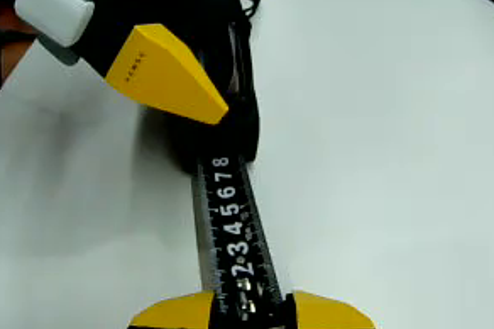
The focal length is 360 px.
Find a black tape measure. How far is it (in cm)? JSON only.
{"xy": [242, 272], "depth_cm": 11.6}
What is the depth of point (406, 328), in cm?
11.9
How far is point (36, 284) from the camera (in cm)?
13.9
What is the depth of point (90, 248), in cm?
15.7
